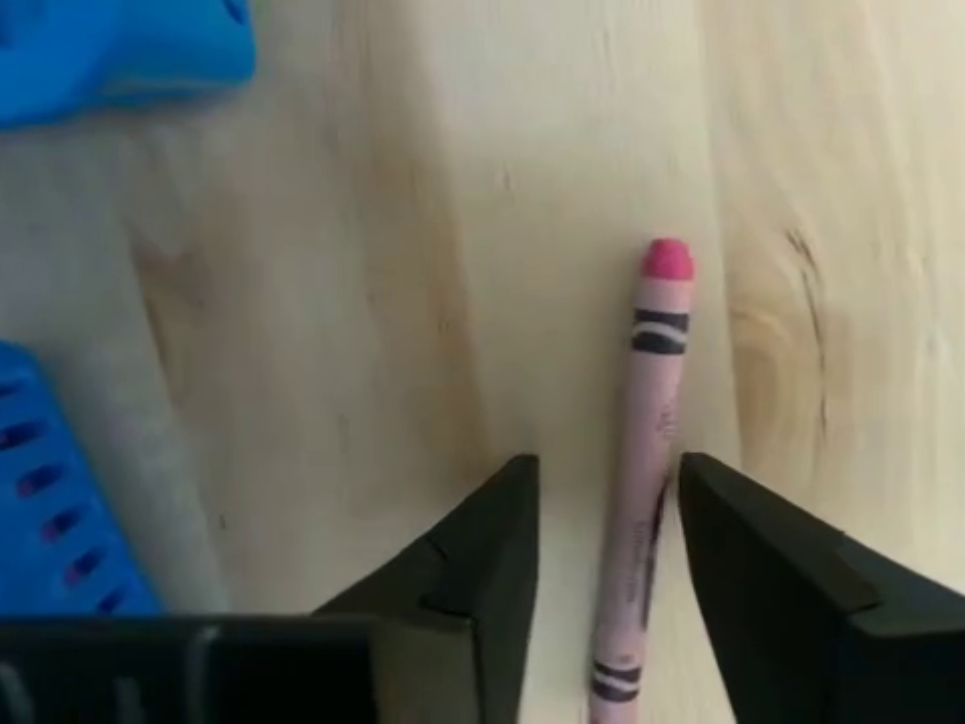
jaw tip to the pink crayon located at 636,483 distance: 0.4cm
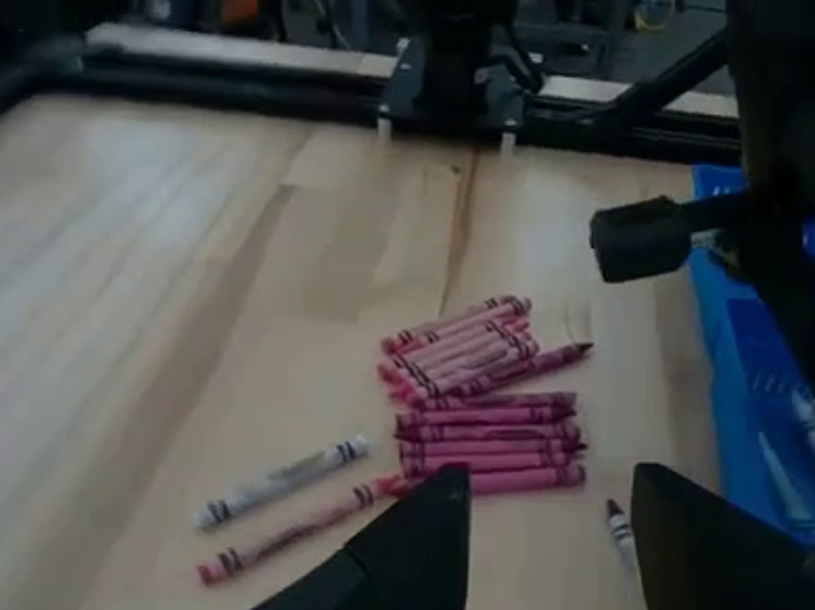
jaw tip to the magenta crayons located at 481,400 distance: 24.0cm
